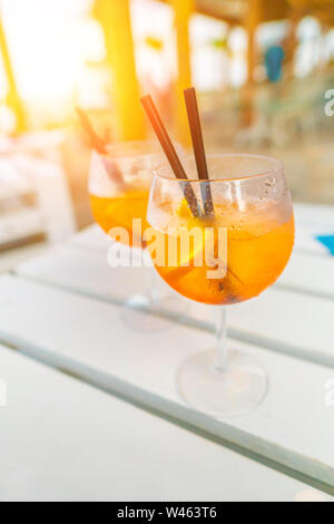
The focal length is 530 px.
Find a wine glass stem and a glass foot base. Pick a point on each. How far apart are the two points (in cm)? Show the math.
Wine glass stem: pixel (222, 340), depth ≈ 45.8 cm
Glass foot base: pixel (222, 384), depth ≈ 45.5 cm
Gap in the image plane ≈ 3.6 cm
Depth gap = 45.8 − 45.5 = 0.3 cm
Straight-line distance = √(gap in the image plane² + depth gap²) = √(3.6² + 0.3²) = 3.6 cm
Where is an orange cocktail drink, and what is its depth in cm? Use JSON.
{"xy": [222, 262], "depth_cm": 38.9}
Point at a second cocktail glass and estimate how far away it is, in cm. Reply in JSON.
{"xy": [120, 214], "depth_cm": 52.7}
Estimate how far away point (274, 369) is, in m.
0.452
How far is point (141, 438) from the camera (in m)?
0.396
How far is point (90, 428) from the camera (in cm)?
40.6
